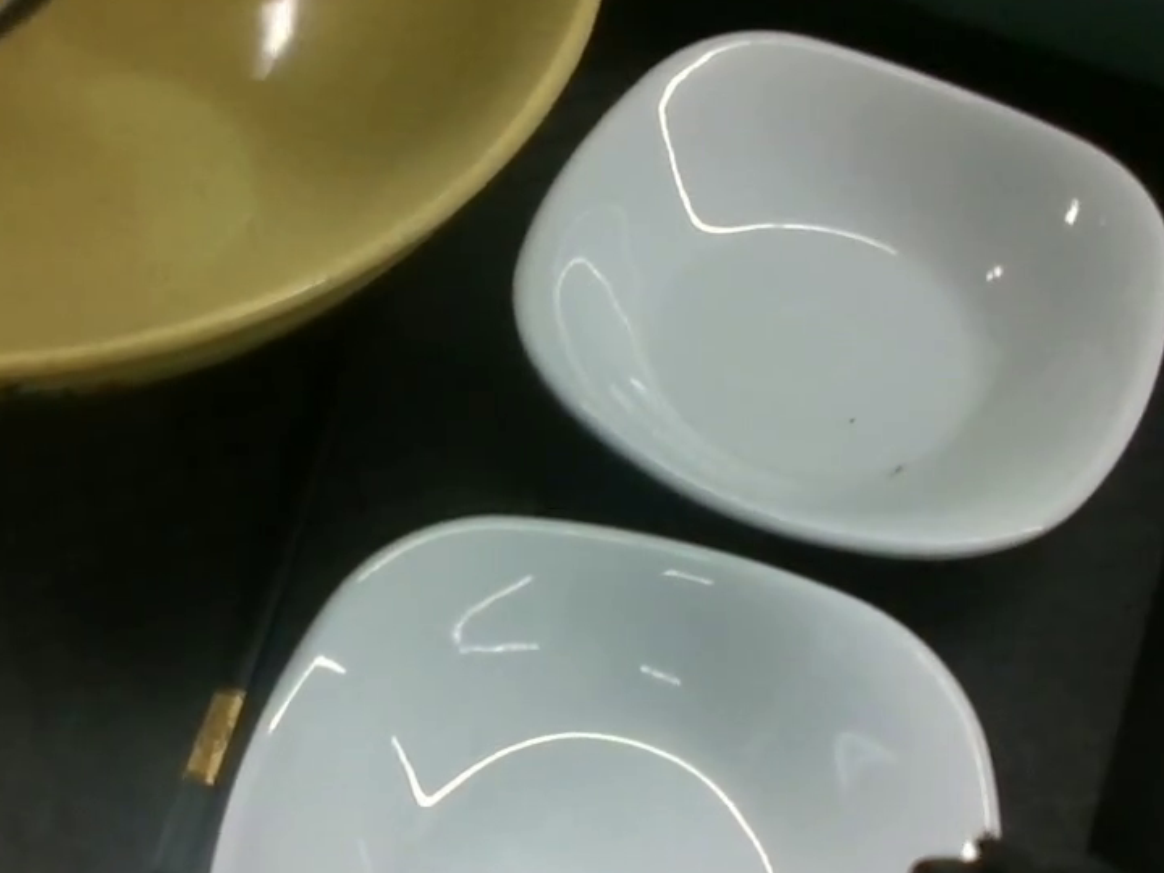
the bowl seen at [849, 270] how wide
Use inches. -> Approximately 5.1 inches.
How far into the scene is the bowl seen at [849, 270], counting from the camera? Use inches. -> About 13.3 inches from the camera.
